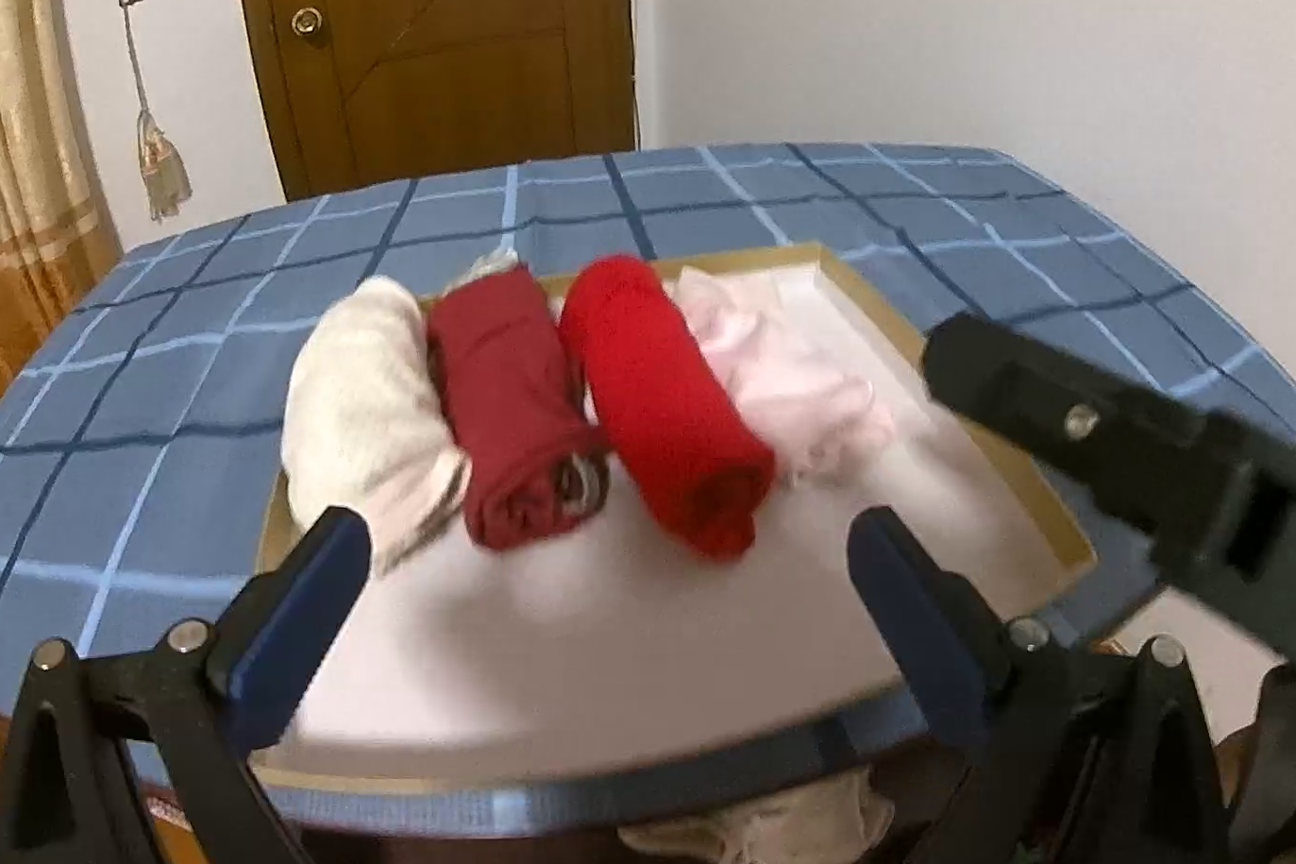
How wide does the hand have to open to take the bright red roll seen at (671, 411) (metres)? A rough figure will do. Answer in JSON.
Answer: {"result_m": 0.05}
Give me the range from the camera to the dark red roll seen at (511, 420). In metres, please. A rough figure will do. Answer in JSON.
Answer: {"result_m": 0.22}
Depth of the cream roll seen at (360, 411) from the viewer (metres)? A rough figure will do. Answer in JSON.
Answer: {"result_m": 0.20}
